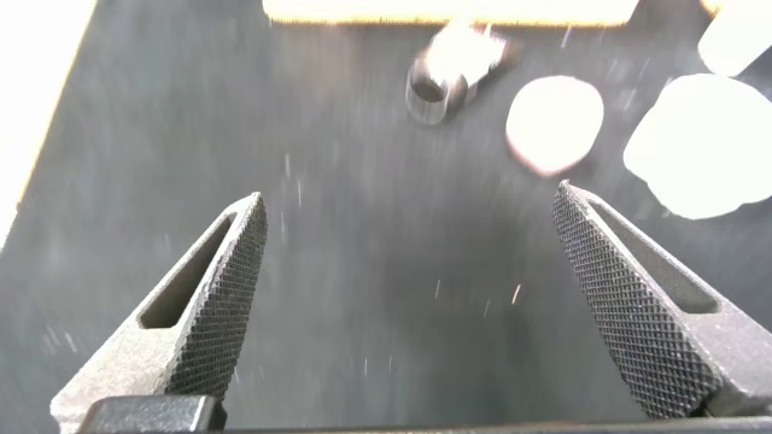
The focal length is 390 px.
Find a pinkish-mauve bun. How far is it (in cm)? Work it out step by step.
Location: (556, 112)
Edge pixels: (511, 107), (594, 141)
Apparent size = √((594 - 511)² + (141 - 107)²) = 90 px
Physical size ≈ 6.9 cm
Depth = focal length × physical size / apparent size = 390 × 6.9 / 90 = 29.9 cm
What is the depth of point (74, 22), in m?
0.394
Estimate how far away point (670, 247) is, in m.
0.303
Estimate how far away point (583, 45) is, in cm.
39.8
